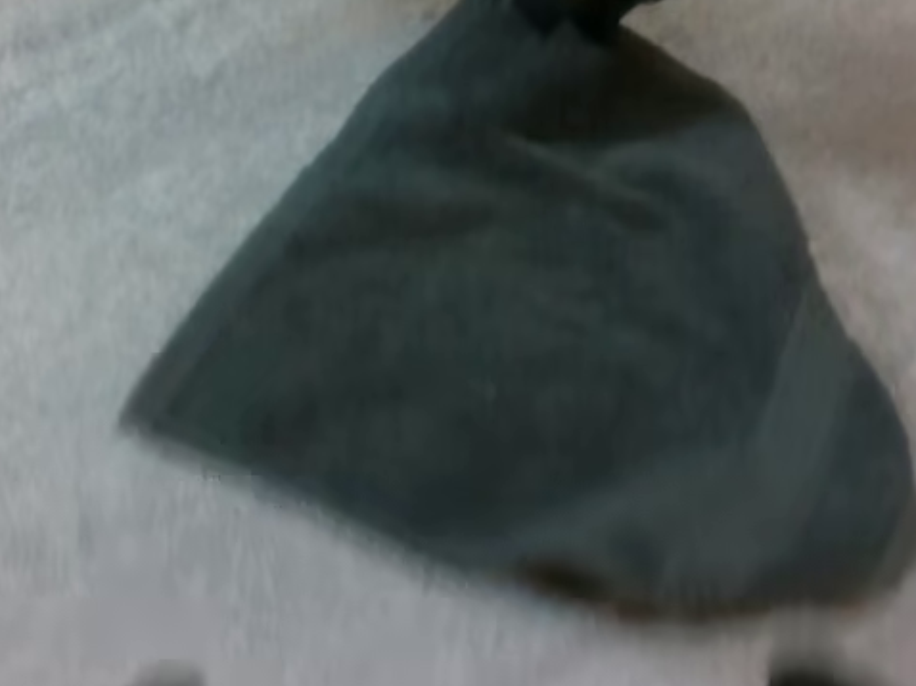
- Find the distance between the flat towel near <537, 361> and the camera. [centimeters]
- Roughly 41 cm.
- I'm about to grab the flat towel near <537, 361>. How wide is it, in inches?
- I'd put it at 9 in.
